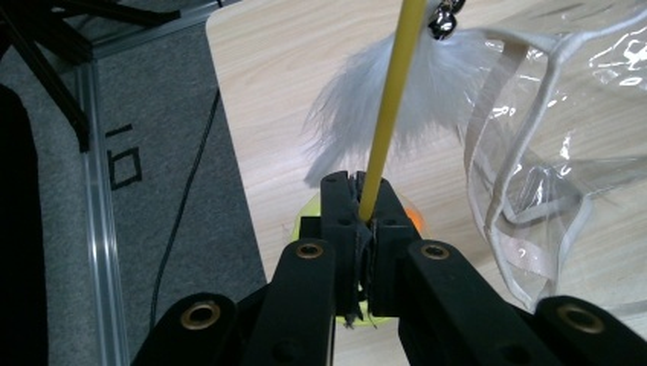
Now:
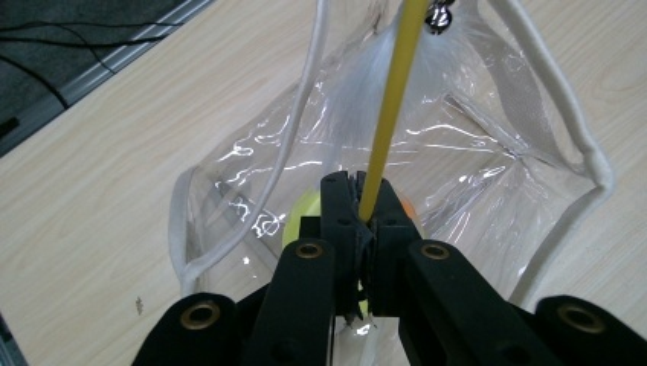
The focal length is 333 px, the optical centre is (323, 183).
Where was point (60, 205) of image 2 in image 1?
[294, 45]
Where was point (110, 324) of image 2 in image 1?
[310, 150]
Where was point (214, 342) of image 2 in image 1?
on the gripper
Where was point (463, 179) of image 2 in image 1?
out of view
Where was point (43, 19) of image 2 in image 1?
out of view
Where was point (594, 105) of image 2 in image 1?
out of view
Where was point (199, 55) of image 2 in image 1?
out of view
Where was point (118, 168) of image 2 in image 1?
[352, 30]
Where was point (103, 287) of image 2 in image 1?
[312, 120]
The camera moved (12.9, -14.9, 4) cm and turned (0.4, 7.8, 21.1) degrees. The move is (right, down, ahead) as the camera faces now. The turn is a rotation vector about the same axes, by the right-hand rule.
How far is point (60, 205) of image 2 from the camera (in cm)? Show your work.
Match in image 1: (294, 45)
Lens distortion: small
Corrected for the turn = (294, 45) rotated by (-0.4, -7.8, -21.1) degrees = (199, 72)
Shift in x = 199 - 60 = 139 px
Pixels from centre = 199 - 323 = -124 px
Depth = (focal length × move right - pixels from centre × move ahead) / shift = (333 × 12.9 - (-124) × 4) / 139 = (4295.7 - (-496)) / 139 = 4791.7 / 139 = 34.5 cm
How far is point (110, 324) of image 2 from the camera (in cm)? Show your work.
Match in image 1: (310, 150)
Lens distortion: small
Corrected for the turn = (310, 150) rotated by (-0.4, -7.8, -21.1) degrees = (254, 167)
Shift in y = 167 - 324 = -157 px
Pixels from centre = 167 - 183 = -16 px
Depth = (focal length × move down - pixels from centre × move ahead) / shift = (333 × (-14.9) - (-16) × 4) / (-157) = (-4961.7 - (-64)) / (-157) = -4897.7 / (-157) = 31.2 cm
